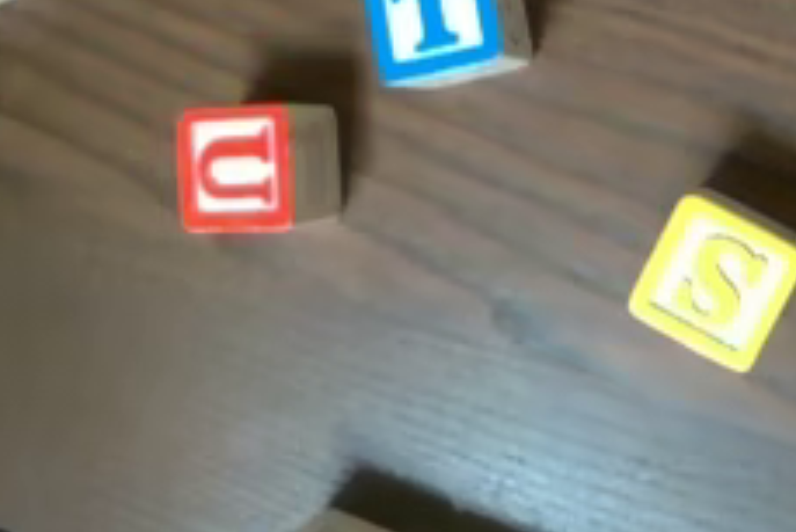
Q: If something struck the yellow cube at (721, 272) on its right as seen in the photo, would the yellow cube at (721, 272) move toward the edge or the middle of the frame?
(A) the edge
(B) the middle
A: B
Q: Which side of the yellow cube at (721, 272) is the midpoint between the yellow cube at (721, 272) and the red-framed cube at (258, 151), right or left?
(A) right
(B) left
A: B
